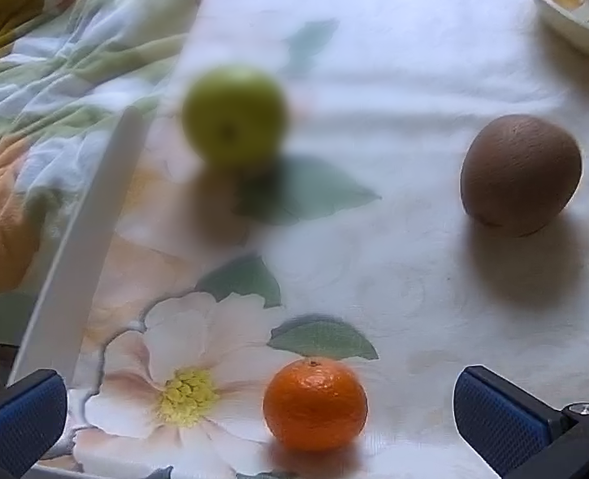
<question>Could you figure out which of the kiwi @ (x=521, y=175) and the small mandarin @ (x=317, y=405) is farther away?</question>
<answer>The kiwi.</answer>
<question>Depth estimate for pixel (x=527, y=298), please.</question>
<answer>Approximately 242 mm.</answer>
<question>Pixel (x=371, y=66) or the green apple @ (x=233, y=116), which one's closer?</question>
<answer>The green apple @ (x=233, y=116).</answer>
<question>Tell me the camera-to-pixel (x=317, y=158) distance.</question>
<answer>Approximately 309 mm.</answer>
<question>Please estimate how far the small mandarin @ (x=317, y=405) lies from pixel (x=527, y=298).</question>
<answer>Approximately 107 mm.</answer>
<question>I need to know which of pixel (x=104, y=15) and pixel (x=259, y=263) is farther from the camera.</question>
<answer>Pixel (x=104, y=15).</answer>
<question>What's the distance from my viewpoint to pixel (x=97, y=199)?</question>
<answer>Approximately 266 mm.</answer>
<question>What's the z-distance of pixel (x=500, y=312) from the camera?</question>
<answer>Approximately 240 mm.</answer>
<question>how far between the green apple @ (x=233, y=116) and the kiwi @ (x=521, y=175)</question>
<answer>Approximately 134 mm.</answer>
